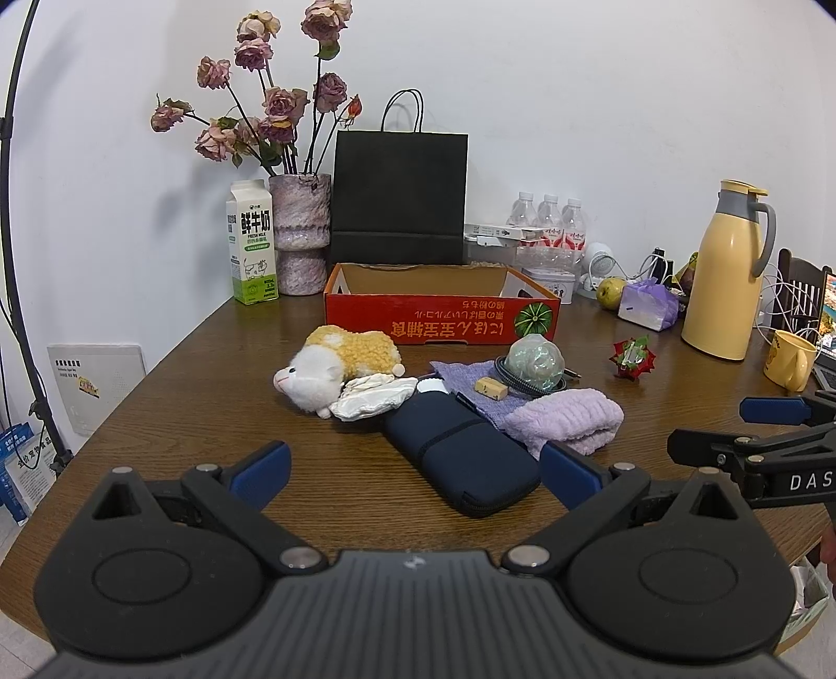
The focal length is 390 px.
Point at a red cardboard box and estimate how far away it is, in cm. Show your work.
Position in the image: (419, 305)
Endpoints: (325, 303), (559, 307)
Apparent size = sqrt((559 - 325)^2 + (307 - 303)^2) = 234 px
True size ≈ 32.1 cm
Distance from the camera = focal length * true size / apparent size = 390 * 32.1 / 234 = 53.5 cm
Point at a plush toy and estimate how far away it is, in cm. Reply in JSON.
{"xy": [335, 354], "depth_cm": 38.1}
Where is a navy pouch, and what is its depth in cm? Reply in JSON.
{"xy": [480, 470], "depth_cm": 25.9}
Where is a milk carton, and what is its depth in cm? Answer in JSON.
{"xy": [248, 206], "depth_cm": 62.1}
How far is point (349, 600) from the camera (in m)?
0.048
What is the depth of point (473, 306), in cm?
51.1
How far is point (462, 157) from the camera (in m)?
0.666
